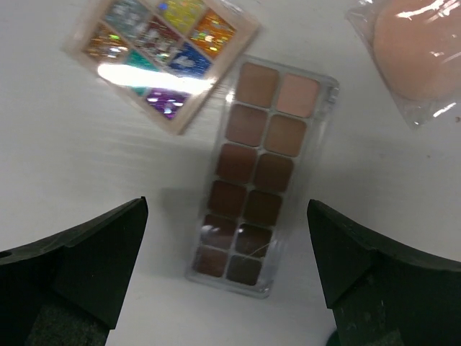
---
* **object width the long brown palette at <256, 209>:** 5.4 centimetres.
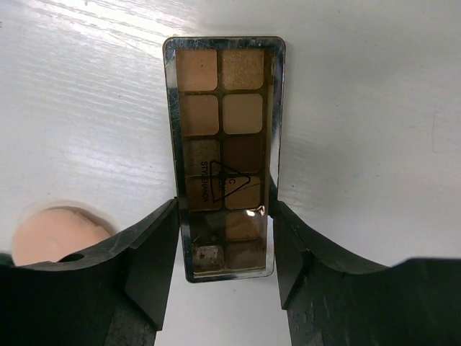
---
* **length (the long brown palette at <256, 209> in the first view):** 13.7 centimetres.
